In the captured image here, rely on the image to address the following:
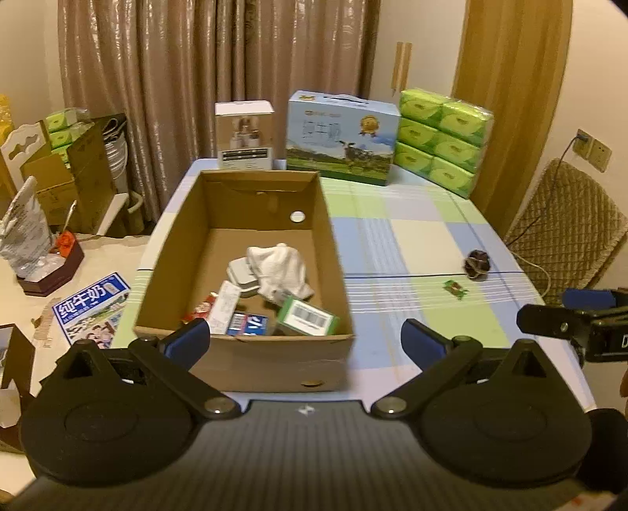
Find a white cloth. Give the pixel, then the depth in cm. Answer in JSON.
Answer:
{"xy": [281, 269], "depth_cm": 41.8}

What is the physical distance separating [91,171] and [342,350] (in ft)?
4.139

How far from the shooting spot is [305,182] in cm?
51.1

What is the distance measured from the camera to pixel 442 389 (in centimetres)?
6.5

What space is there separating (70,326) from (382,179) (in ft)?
2.866

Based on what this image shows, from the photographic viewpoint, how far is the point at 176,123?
1465 mm

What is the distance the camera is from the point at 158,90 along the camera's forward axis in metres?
1.282

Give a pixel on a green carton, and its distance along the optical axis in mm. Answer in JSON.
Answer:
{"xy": [308, 316], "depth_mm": 285}

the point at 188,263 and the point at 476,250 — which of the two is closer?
the point at 188,263

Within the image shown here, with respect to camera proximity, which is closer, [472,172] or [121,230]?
[472,172]

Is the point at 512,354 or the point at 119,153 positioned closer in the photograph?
the point at 512,354

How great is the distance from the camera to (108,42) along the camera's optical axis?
104.1cm

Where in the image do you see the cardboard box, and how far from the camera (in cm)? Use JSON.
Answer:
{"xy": [243, 271], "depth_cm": 44.9}

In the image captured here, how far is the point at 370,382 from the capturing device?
35.3 cm

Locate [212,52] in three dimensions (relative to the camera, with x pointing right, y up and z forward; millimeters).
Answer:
(-475, 1000, 1189)

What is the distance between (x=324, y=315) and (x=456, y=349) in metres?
0.210

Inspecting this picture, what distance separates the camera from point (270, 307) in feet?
1.420

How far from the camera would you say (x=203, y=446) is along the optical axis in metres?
0.045

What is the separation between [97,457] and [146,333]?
0.765ft

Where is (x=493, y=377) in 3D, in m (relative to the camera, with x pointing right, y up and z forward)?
(0.050, -0.035, 0.061)
